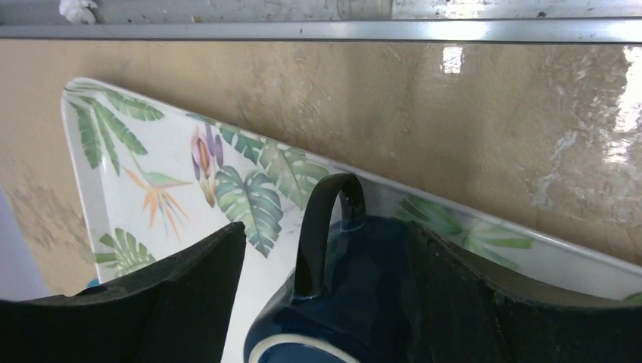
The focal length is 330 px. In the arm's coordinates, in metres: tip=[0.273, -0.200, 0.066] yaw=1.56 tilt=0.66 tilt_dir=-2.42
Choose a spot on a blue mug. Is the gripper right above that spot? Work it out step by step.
Blue mug: at (338, 315)
Spot straight below the gripper: (323, 244)
Gap right in the image ~ 0.020 m
Gap up in the image ~ -0.013 m
Image right, in the arm's axes = (cos(yaw), sin(yaw)) = (cos(1.56), sin(1.56)) = (0.011, 1.000)
Image up, in the arm's axes = (-sin(yaw), cos(yaw)) = (-1.000, 0.011)
Move = gap right * image right + gap up * image up = 0.020 * (0.011, 1.000) + (-0.013) * (-1.000, 0.011) = (0.013, 0.020) m
New position = tip + move = (0.273, -0.200) + (0.013, 0.020) = (0.286, -0.180) m
Distance to move = sqrt(0.013**2 + 0.020**2) = 0.024 m
Lined up (within 0.02 m)? 0.024 >= 0.02, so no
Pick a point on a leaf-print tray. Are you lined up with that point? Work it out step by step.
Leaf-print tray: at (179, 174)
Spot straight below the gripper: (323, 244)
Gap right in the image ~ -0.142 m
Gap up in the image ~ -0.001 m
Image right, in the arm's axes = (cos(yaw), sin(yaw)) = (cos(1.56), sin(1.56)) = (0.011, 1.000)
Image up, in the arm's axes = (-sin(yaw), cos(yaw)) = (-1.000, 0.011)
Move = gap right * image right + gap up * image up = -0.142 * (0.011, 1.000) + (-0.001) * (-1.000, 0.011) = (-0.001, -0.142) m
New position = tip + move = (0.273, -0.200) + (-0.001, -0.142) = (0.272, -0.342) m
Distance to move = sqrt((-0.001)**2 + (-0.142)**2) = 0.142 m
Lined up (within 0.02 m)? 0.142 >= 0.02, so no
